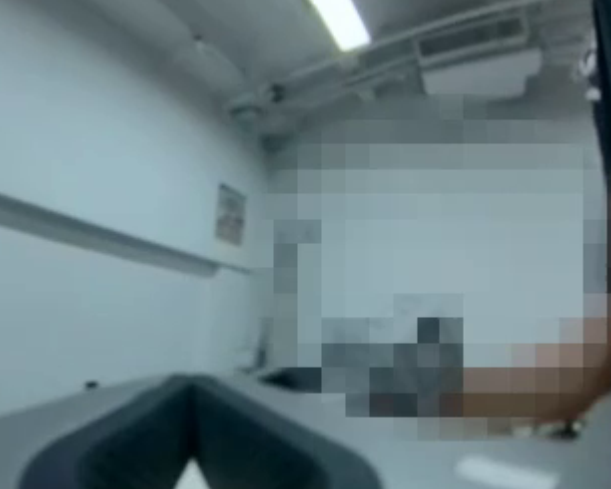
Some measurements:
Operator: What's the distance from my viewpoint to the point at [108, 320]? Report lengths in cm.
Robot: The distance between the lens and the point at [108, 320] is 170.5 centimetres.
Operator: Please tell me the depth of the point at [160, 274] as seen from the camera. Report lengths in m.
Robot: From the lens, the point at [160, 274] is about 2.137 metres away.
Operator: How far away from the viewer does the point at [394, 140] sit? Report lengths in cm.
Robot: The point at [394, 140] has a depth from the camera of 309.6 centimetres.
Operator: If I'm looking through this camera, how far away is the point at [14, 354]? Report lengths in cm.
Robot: Relative to the camera, the point at [14, 354] sits at a depth of 111.0 centimetres.
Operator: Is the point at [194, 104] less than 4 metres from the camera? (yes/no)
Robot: yes
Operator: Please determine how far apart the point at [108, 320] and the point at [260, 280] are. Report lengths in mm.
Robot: Between the point at [108, 320] and the point at [260, 280], the distance is 1795 millimetres.
